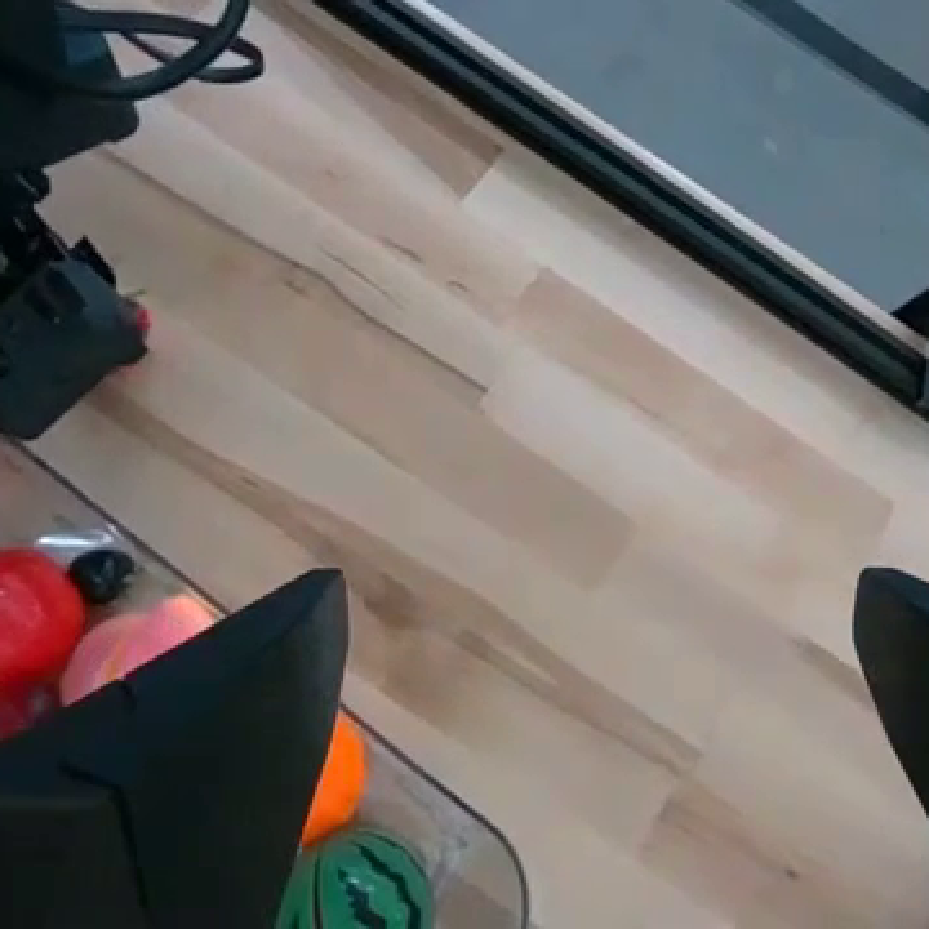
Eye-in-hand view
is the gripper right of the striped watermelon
yes

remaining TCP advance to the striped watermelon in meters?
~0.132 m

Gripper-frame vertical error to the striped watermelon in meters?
0.193 m down

